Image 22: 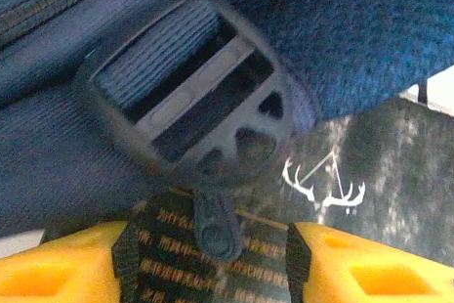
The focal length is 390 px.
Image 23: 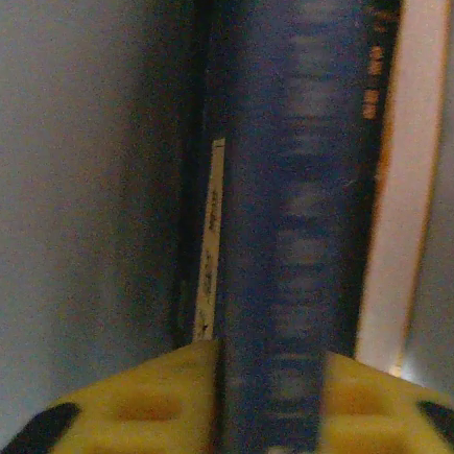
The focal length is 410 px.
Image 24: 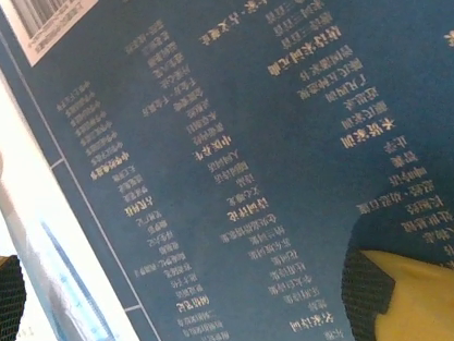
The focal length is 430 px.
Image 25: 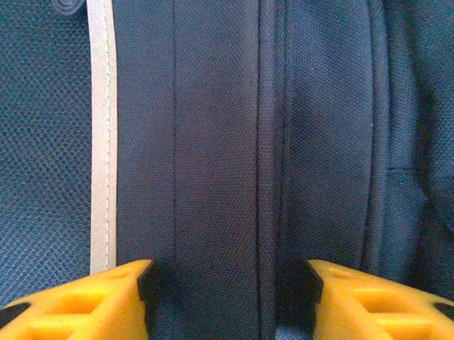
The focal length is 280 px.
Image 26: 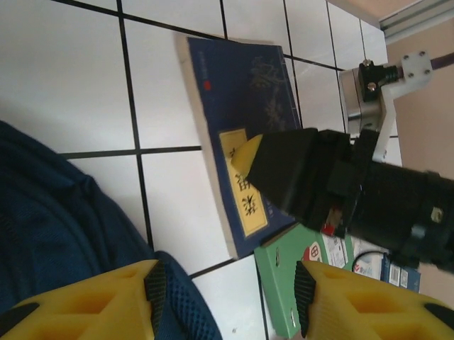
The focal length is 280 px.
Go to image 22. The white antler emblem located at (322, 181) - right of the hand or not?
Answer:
Yes.
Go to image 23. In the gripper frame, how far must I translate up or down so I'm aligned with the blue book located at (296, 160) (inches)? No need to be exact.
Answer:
2 up
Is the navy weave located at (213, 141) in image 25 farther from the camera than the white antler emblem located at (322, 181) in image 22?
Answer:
No.
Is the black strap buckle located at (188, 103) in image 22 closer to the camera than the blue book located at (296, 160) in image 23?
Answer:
No.
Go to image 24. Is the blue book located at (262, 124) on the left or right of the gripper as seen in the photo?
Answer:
right
